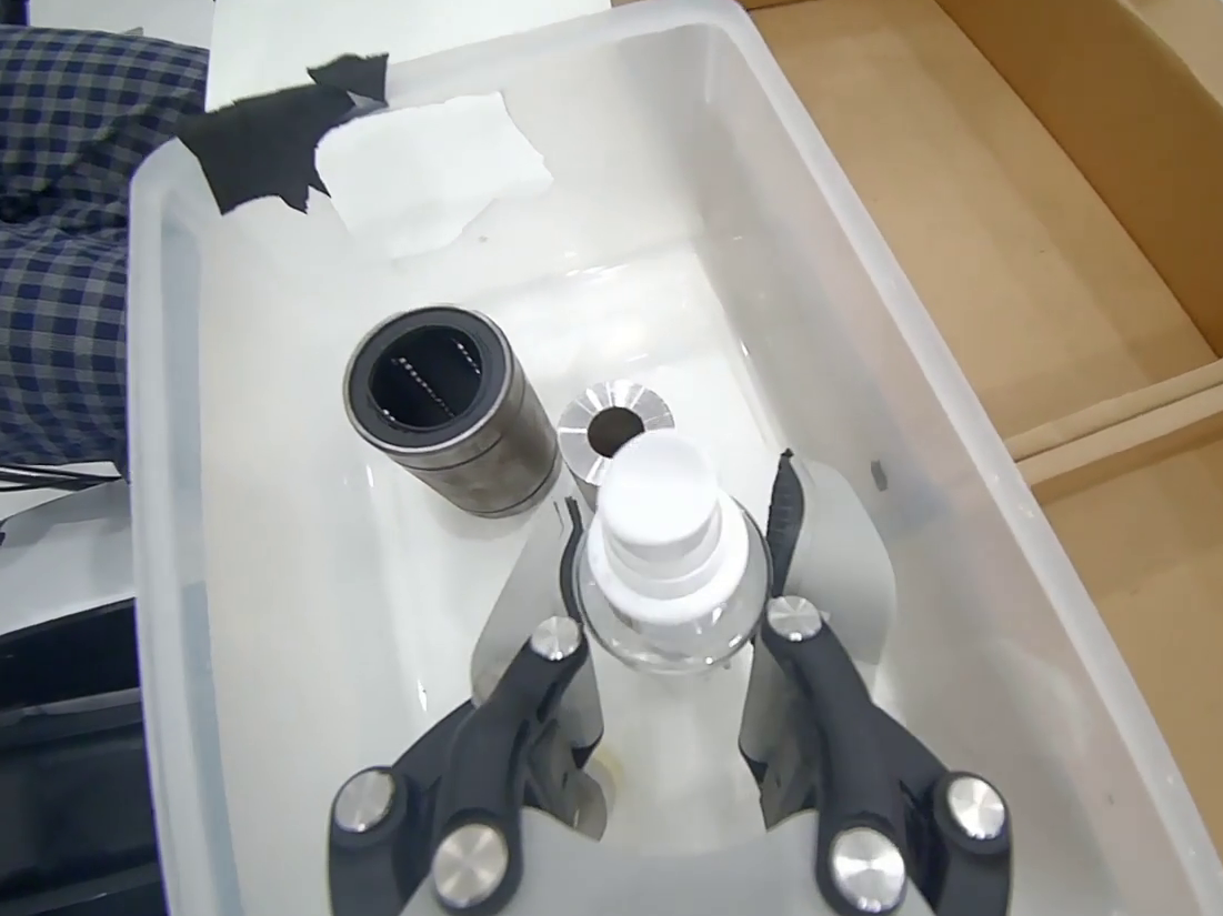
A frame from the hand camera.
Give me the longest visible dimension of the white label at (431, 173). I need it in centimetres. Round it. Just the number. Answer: 7
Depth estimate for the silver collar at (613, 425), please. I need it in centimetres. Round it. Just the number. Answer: 18
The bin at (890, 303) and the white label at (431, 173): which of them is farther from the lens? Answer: white label
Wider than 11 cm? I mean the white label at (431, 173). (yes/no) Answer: No.
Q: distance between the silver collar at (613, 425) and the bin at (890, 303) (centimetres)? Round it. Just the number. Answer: 9
